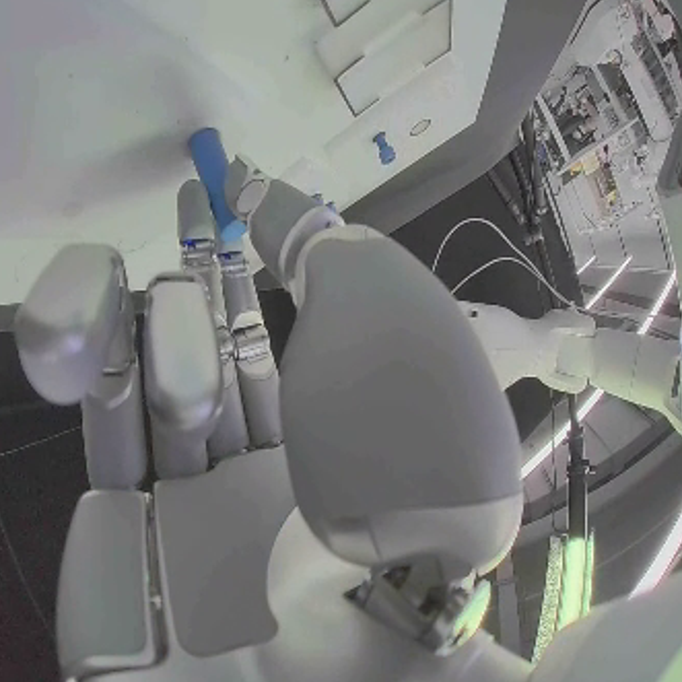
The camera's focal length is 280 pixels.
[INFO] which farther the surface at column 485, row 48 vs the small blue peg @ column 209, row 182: the surface at column 485, row 48
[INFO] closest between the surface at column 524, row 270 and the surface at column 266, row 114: the surface at column 266, row 114
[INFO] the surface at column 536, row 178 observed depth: 0.584 m
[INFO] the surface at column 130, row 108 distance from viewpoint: 0.076 m
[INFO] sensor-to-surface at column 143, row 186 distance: 0.122 m
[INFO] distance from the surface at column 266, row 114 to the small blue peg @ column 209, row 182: 0.049 m
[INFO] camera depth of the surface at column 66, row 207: 0.095 m
